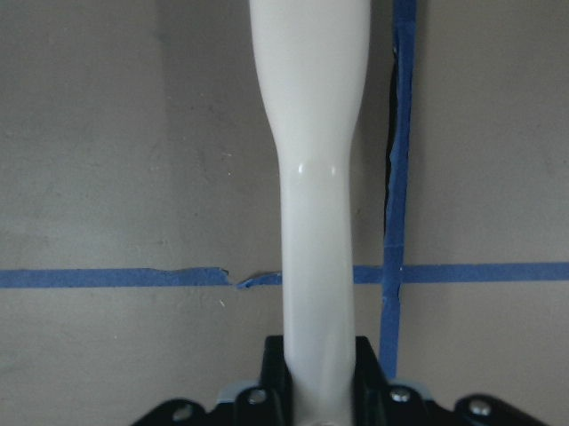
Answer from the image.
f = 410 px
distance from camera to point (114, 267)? 8.2 in
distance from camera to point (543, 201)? 7.8 in
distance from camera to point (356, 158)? 7.6 in
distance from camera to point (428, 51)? 7.1 in
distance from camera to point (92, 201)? 7.9 in
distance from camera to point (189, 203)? 7.9 in
